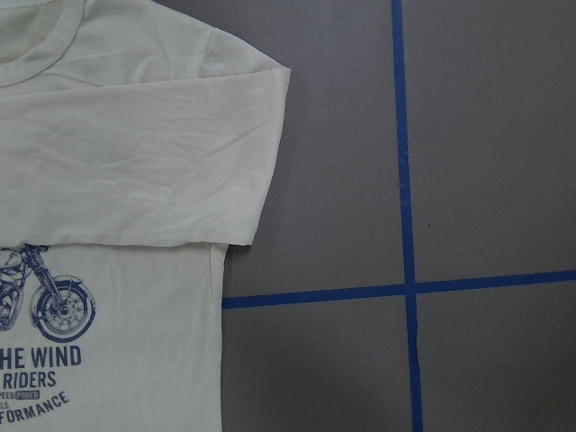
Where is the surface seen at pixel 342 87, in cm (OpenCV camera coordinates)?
(4.8, -11.5, 37.6)

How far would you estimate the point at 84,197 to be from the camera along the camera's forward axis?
13.78 inches

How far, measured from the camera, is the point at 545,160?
0.394 metres

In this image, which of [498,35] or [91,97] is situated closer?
[91,97]

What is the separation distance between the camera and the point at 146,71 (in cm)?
35.9

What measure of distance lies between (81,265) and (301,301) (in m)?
0.191

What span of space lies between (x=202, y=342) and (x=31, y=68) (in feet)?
0.902

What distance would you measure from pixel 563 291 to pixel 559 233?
0.180 feet

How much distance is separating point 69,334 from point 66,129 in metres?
0.173

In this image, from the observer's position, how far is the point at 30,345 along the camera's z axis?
0.347m

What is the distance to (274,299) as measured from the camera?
36.9 centimetres

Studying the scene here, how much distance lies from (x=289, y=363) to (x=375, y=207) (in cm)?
15.9

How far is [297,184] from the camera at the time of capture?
372 mm

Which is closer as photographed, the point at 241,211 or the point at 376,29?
the point at 241,211

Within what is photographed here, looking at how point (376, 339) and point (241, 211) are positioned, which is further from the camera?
point (376, 339)

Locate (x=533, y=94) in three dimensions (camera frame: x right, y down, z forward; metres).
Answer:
(0.231, -0.114, 0.394)

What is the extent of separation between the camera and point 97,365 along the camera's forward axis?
13.84 inches

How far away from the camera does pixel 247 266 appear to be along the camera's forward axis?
1.204 feet

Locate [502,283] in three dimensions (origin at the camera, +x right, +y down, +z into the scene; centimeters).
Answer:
(19.9, 6.4, 38.9)

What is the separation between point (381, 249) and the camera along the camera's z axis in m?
0.378

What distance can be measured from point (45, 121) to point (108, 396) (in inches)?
9.37
